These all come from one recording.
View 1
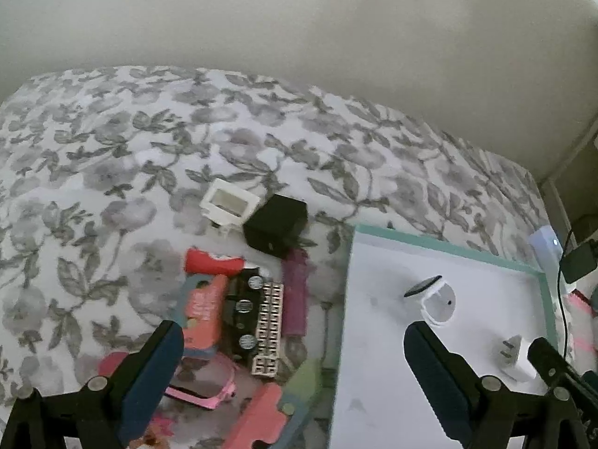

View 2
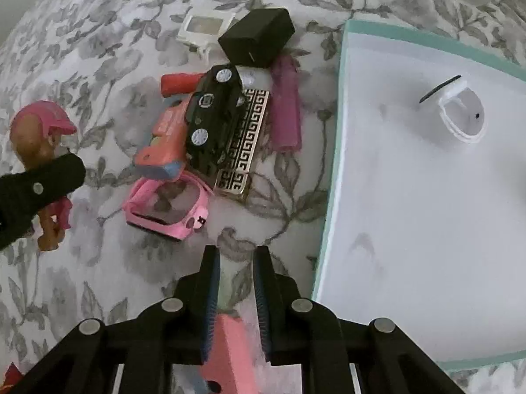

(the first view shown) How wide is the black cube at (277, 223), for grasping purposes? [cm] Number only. 4.8
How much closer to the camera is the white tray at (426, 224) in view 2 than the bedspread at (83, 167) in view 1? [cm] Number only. 15.3
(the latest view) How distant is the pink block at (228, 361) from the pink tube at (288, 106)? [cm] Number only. 17.1
